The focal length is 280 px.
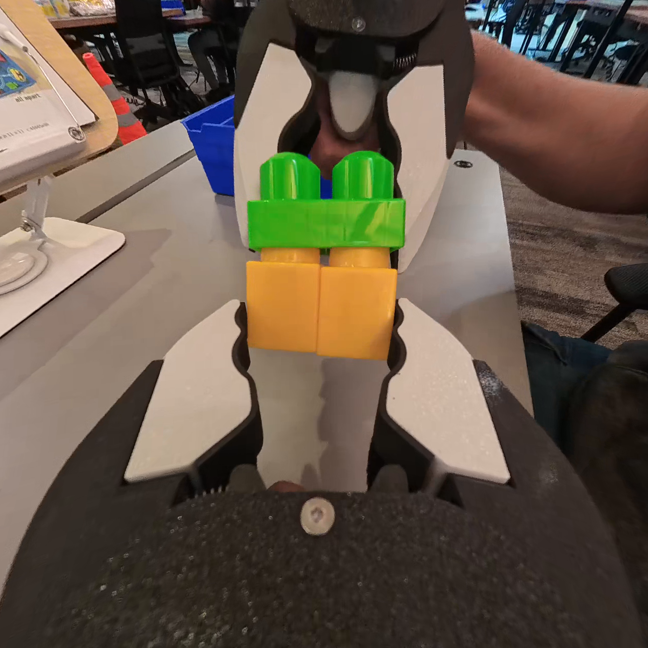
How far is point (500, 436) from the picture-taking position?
0.07 m

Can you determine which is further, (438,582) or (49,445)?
(49,445)

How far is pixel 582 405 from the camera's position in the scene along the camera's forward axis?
336 millimetres

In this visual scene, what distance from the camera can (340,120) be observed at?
0.16 metres

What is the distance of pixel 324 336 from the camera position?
4.69 inches

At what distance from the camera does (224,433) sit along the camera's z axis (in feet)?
0.22

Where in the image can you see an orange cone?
(110,94)

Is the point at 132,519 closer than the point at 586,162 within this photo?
Yes

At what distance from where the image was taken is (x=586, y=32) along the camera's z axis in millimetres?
3377

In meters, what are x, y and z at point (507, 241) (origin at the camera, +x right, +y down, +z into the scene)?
(0.246, -0.112, 0.378)

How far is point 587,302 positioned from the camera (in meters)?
1.30

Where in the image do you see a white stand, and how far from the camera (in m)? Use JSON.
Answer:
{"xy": [37, 143], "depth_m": 0.241}

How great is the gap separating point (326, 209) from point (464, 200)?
1.407ft

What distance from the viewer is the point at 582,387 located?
0.35m

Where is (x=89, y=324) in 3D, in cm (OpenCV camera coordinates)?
(-24.0, 0.0, 28.7)

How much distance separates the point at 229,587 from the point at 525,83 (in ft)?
1.06

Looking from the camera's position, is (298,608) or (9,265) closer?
(298,608)

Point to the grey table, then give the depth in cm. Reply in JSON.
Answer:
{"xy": [95, 312], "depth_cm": 29.8}

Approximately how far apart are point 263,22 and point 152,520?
7.52 inches

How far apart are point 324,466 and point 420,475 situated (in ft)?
0.51

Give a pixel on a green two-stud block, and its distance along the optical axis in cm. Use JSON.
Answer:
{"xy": [326, 226], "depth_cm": 11.5}
